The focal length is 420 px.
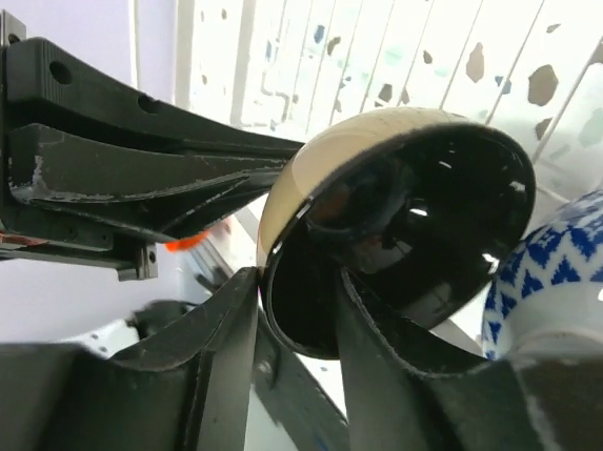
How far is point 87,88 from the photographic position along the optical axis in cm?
13.6

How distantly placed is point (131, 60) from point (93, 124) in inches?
21.64

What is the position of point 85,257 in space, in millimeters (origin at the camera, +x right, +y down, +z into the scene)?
(-86, 13, 163)

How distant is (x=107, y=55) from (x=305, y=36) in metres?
0.377

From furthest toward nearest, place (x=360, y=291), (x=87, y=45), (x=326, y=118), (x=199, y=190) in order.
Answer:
1. (x=87, y=45)
2. (x=326, y=118)
3. (x=199, y=190)
4. (x=360, y=291)

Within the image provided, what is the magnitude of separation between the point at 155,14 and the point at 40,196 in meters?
0.586

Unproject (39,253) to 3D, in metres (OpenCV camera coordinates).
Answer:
(-0.090, 0.010, 0.141)

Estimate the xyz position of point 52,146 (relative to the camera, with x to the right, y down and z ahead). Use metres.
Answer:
(-0.074, -0.023, 0.121)

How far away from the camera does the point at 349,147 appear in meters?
0.126

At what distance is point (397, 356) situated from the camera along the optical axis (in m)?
0.069

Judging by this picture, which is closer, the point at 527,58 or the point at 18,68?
the point at 18,68

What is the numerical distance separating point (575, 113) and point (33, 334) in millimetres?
844

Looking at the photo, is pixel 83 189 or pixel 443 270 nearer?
pixel 83 189

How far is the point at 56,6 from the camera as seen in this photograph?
1.769ft

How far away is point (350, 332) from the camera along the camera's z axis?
0.362 feet

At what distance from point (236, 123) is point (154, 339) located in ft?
1.485

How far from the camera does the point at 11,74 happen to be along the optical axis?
4.83 inches

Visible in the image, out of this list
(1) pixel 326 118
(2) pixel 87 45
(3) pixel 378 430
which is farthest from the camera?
(2) pixel 87 45

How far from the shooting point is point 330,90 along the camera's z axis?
1.122 ft

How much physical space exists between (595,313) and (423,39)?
20.3 cm

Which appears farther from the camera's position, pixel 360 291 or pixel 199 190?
pixel 199 190

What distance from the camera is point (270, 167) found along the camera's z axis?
0.180 meters

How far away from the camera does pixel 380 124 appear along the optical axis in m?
0.130
